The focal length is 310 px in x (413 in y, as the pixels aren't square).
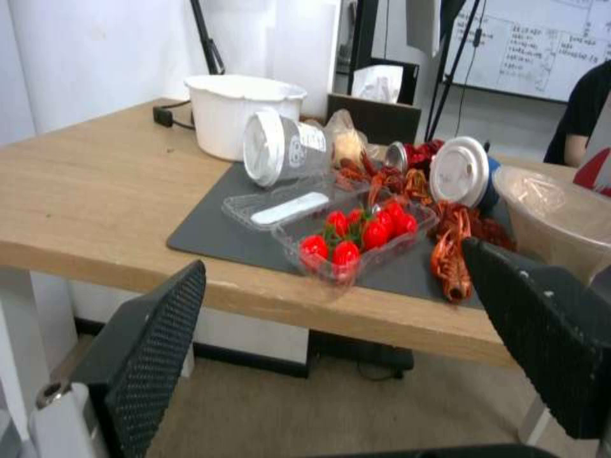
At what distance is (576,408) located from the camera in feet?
0.225

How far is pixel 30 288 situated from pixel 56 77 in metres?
0.658

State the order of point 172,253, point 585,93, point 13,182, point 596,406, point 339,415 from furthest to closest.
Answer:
1. point 585,93
2. point 339,415
3. point 13,182
4. point 172,253
5. point 596,406

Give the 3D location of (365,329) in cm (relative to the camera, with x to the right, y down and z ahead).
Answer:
(5.0, 6.1, 27.1)

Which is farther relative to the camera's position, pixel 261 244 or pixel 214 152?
pixel 214 152

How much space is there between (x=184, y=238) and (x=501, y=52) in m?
2.758

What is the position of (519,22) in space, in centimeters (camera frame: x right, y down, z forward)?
(154.4, -117.5, 223.7)

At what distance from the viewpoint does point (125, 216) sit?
346mm

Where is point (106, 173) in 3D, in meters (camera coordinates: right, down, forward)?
(-0.286, -0.067, 0.432)

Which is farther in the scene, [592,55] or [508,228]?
[592,55]

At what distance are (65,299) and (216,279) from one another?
3.731 feet

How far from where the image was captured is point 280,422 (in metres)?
1.017

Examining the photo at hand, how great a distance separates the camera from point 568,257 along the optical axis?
0.299 metres

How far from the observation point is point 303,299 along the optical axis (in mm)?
273

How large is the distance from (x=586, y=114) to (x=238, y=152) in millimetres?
1915

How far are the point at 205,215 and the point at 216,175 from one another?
0.123 metres

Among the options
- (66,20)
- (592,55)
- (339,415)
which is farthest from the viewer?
(592,55)

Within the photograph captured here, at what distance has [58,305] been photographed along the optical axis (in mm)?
1063

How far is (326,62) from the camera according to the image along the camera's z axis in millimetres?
766

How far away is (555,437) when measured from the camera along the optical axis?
1.100m

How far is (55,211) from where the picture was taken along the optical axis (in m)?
0.335

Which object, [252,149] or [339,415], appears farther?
[339,415]

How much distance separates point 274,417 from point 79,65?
994mm
